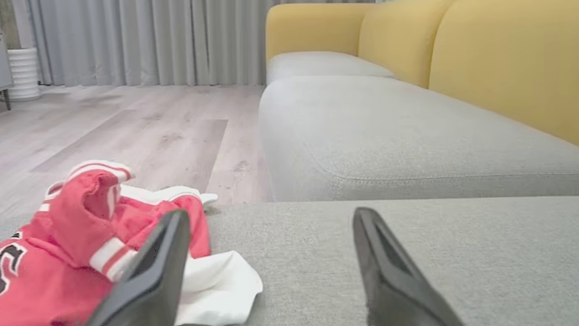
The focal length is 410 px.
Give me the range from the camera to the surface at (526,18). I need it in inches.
About 44.0in.
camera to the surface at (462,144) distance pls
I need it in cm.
Maybe 76.1cm.
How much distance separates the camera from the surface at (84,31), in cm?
About 352.2cm from the camera.
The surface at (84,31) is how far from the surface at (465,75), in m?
I get 3.279m.
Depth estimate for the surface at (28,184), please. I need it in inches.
Around 57.5in.
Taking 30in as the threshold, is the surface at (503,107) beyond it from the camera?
yes
